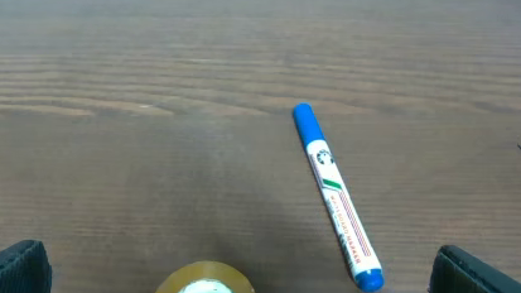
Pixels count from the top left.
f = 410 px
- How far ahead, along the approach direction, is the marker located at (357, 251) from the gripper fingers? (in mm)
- About 103 millimeters.
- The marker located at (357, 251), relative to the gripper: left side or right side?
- Right.
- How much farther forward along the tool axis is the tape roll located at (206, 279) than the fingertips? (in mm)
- About 86 millimeters.
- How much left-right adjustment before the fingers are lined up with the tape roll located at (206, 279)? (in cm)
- 1.5 centimeters left.
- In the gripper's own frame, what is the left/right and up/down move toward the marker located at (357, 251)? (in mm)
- 69 millimeters right and 95 millimeters down.
